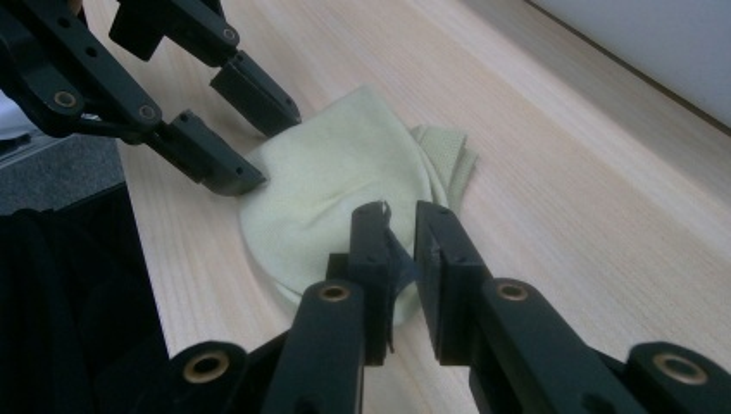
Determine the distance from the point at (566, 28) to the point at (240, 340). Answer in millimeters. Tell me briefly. roughly 230 millimeters
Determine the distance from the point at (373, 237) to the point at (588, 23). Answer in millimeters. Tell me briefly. roughly 185 millimeters
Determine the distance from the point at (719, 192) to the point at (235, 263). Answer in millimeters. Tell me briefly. roughly 198 millimeters
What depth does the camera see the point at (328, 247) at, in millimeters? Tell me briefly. About 135 millimeters from the camera.
